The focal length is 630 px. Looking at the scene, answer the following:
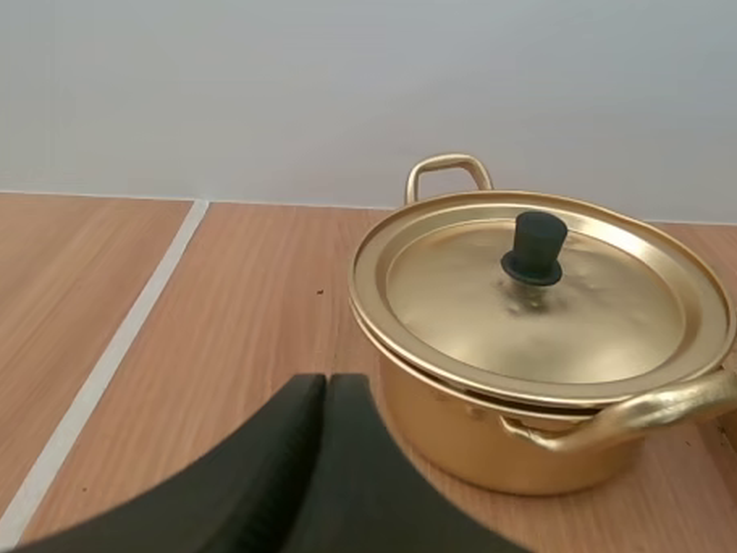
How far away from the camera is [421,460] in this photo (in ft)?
0.95

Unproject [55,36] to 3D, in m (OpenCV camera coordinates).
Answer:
(-0.216, -0.167, 0.433)

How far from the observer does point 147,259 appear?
1.410 ft

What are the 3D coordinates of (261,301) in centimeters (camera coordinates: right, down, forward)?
(-6.6, 1.5, 39.2)

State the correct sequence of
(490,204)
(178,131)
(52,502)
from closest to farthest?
(52,502) → (490,204) → (178,131)

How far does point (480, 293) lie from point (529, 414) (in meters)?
0.07

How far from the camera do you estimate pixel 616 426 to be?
0.673 feet

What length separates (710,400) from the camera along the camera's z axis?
0.648 feet

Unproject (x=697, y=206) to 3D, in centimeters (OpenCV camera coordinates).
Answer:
(25.9, -5.5, 47.8)

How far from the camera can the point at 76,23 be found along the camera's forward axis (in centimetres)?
42.7

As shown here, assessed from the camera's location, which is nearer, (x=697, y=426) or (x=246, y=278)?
(x=697, y=426)

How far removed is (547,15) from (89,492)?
380mm

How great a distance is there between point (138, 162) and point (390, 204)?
19.7 centimetres

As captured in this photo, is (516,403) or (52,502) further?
(52,502)

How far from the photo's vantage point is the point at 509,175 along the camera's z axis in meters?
0.47

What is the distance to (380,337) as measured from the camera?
249 mm

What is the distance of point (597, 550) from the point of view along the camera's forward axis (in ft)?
0.83

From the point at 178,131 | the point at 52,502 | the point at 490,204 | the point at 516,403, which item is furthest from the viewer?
the point at 178,131

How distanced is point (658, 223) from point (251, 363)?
336 mm

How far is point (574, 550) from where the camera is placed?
254mm

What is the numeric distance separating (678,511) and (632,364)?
3.20 inches

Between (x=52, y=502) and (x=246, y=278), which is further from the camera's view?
(x=246, y=278)

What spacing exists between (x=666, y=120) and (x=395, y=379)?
1.025 ft
